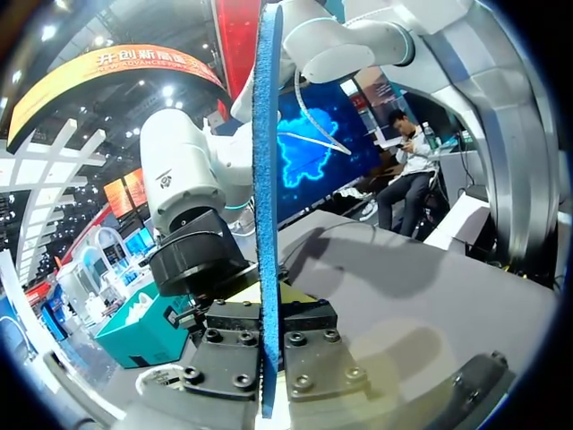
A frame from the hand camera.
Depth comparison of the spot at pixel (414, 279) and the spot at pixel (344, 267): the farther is the spot at pixel (344, 267).
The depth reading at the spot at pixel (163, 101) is 3.948 meters.
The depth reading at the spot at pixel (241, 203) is 0.332 meters.
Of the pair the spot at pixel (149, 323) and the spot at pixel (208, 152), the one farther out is the spot at pixel (149, 323).
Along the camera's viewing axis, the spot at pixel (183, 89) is 3.906 meters out.
